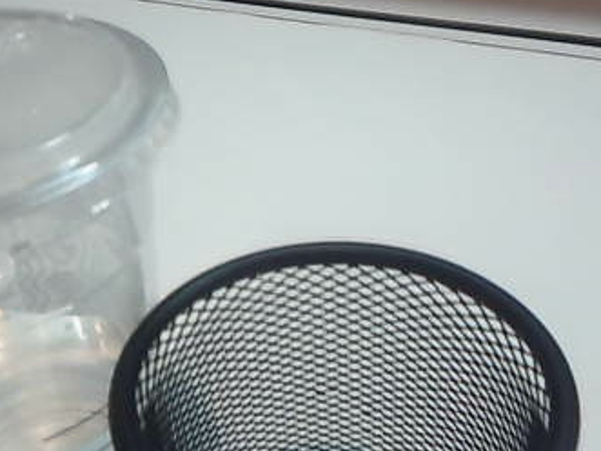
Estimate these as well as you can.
point (100, 448) camera depth = 18.6 cm
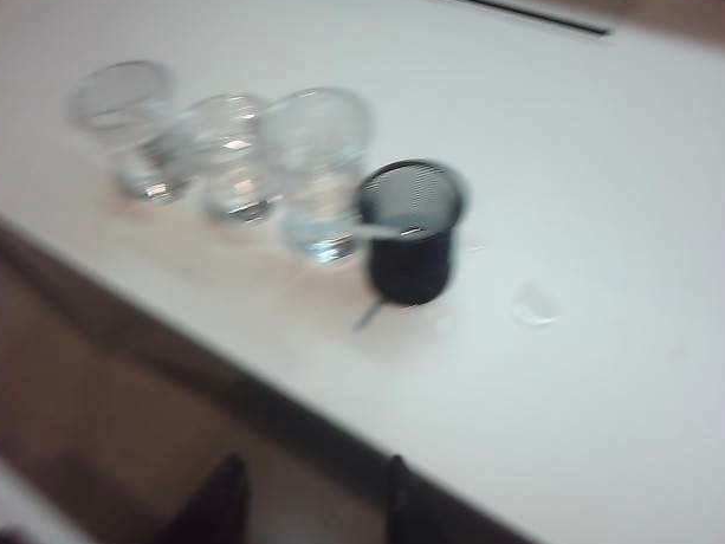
point (204, 8) camera depth = 79.2 cm
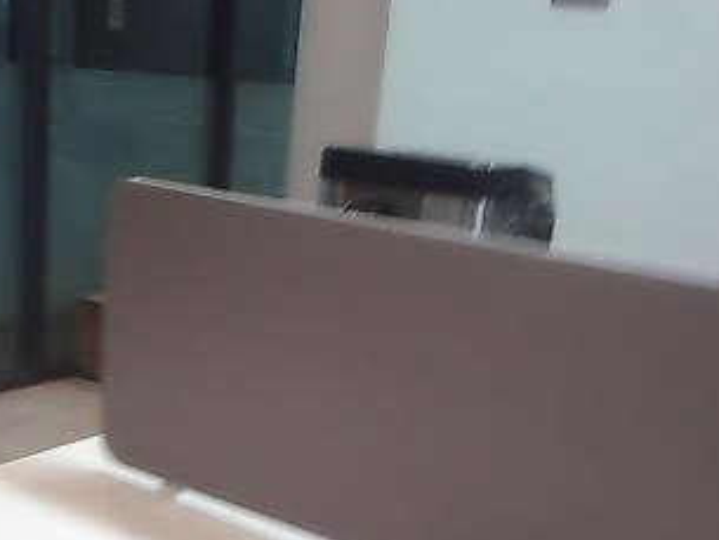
point (57, 258) camera depth = 359.7 cm
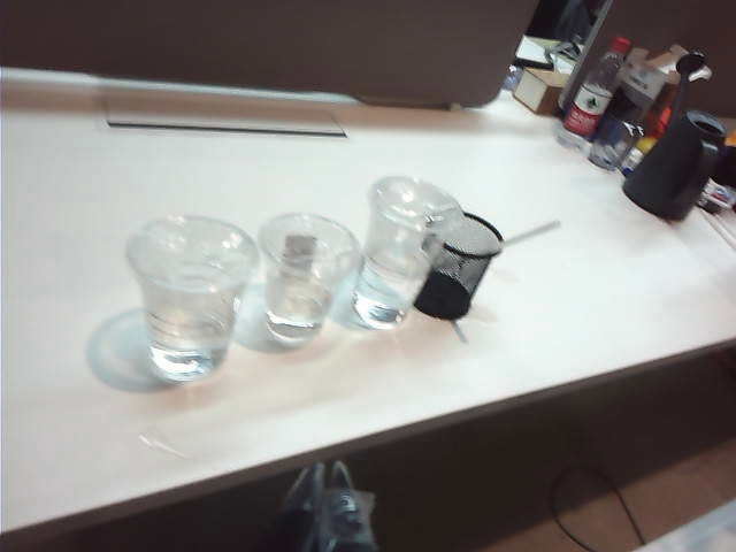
point (710, 442) camera depth = 167.2 cm
